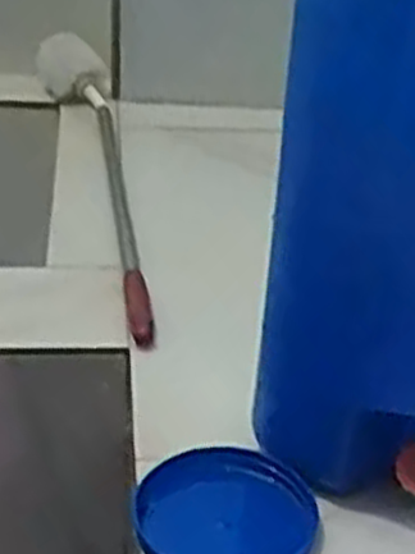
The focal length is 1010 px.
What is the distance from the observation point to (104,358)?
0.84 metres

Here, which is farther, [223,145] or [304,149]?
[223,145]

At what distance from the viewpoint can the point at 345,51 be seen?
55.3 cm

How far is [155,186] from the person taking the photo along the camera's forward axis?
112.4 centimetres

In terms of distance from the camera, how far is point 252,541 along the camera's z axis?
65.1 cm

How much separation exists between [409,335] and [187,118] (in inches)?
25.20

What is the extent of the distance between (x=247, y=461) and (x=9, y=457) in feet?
0.92

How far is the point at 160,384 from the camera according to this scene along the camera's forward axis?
831 millimetres

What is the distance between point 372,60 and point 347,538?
308 mm

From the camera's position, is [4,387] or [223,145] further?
[223,145]

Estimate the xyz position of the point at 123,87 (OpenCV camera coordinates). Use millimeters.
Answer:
(-102, -231, 1261)

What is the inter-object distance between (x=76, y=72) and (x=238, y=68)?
0.26 metres

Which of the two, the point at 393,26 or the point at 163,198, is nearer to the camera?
the point at 393,26

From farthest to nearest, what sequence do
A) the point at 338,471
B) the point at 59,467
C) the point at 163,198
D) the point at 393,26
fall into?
the point at 163,198 > the point at 59,467 > the point at 338,471 > the point at 393,26

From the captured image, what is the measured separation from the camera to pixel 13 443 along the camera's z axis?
35.26 inches

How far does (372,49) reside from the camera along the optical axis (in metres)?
0.54

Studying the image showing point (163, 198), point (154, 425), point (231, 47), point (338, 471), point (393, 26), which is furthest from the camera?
point (231, 47)

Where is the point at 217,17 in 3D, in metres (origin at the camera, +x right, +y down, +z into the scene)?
(0.013, -0.330, 1.309)

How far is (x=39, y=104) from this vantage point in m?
1.27

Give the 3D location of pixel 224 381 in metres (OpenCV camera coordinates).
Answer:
(0.015, 0.089, 0.849)

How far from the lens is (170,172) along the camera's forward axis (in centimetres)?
113.6

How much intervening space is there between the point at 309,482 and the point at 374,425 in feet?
0.21
